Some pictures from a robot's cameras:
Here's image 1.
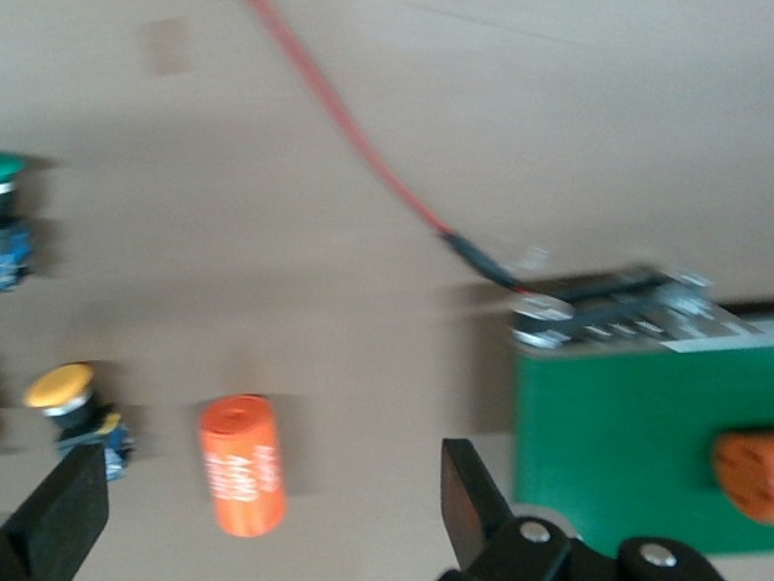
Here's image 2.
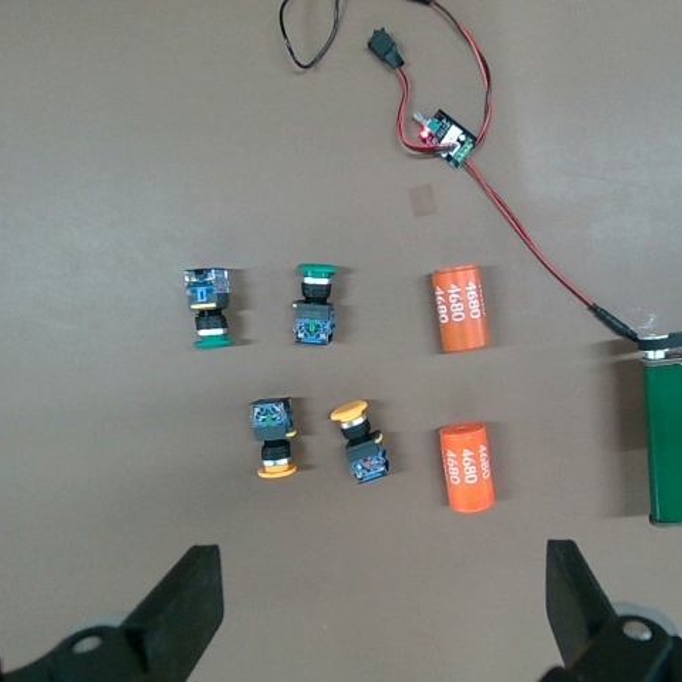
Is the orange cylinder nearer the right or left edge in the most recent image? right
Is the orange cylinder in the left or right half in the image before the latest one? left
